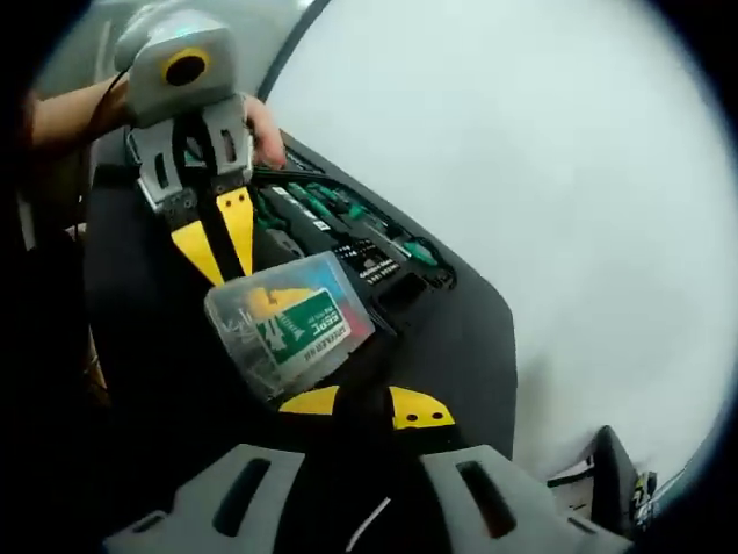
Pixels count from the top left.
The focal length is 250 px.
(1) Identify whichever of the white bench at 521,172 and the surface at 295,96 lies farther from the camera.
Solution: Probably the surface at 295,96.
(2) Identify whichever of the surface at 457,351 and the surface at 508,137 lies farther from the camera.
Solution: Probably the surface at 508,137.
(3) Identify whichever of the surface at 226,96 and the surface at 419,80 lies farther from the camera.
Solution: Probably the surface at 419,80.
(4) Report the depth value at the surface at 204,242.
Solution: Roughly 119 millimetres from the viewpoint.
